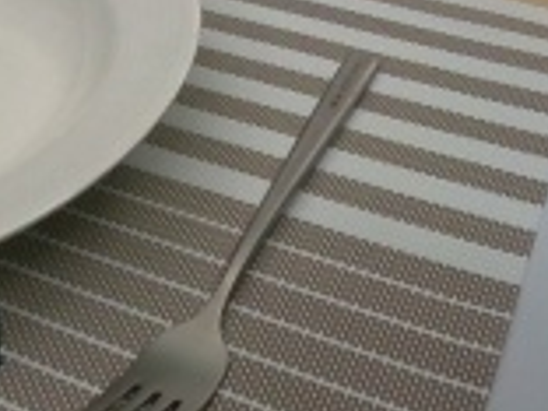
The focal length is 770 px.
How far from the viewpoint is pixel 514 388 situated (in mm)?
198

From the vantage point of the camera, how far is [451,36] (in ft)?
0.996

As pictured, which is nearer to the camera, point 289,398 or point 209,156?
point 289,398

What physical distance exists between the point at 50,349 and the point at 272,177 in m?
0.089

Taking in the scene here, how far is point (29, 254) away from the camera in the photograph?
0.232 metres

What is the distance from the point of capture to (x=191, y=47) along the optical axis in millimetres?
242

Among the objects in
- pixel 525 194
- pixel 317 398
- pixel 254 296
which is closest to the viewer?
pixel 317 398

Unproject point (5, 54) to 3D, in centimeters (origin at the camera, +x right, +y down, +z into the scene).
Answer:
(-10.0, -5.6, 28.8)

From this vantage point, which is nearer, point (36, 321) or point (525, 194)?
point (36, 321)

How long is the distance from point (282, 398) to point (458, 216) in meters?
0.084

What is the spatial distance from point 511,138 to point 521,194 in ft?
0.088

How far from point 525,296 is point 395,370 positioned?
0.046 metres

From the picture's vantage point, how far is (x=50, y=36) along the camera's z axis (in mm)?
287

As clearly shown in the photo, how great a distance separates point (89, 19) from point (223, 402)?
0.153 meters

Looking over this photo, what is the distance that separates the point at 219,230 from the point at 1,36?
0.126m

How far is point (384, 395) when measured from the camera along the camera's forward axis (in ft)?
0.648

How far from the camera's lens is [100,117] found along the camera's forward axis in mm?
230

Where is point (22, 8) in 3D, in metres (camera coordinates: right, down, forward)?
(-0.096, -0.075, 0.296)

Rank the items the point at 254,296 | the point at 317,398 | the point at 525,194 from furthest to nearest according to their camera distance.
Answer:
the point at 525,194 > the point at 254,296 > the point at 317,398

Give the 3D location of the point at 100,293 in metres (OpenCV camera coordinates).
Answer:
(-0.050, 0.025, 0.222)

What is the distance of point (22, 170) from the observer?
0.217 meters

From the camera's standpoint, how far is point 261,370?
0.667 feet
